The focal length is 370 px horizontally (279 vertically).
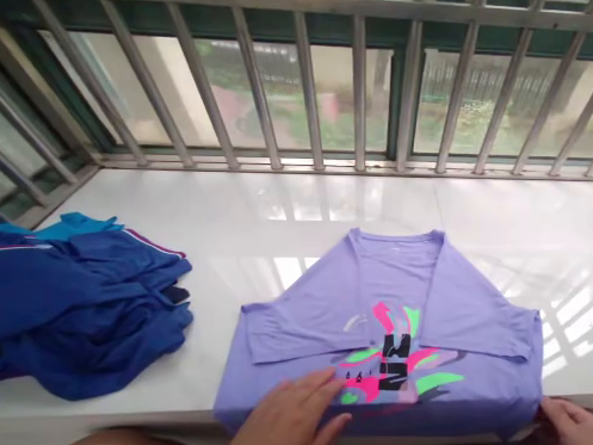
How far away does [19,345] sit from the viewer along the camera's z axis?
54.3 centimetres

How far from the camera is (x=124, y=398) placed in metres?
0.54

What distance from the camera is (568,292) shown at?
119.7cm

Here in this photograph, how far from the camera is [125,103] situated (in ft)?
8.43

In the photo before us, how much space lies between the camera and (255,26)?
2.711ft

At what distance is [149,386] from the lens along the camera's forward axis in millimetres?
540

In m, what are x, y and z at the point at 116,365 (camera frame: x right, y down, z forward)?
(-0.223, 0.252, 0.552)

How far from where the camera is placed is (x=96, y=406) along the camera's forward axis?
54.4 cm

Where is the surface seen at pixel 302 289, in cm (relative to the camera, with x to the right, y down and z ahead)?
(1.5, 15.3, 64.0)

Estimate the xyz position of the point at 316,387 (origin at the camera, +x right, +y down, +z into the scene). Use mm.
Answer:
(26, 274, 454)

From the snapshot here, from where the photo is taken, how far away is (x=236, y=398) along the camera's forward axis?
49.6 centimetres

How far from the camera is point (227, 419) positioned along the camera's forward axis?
1.603 ft
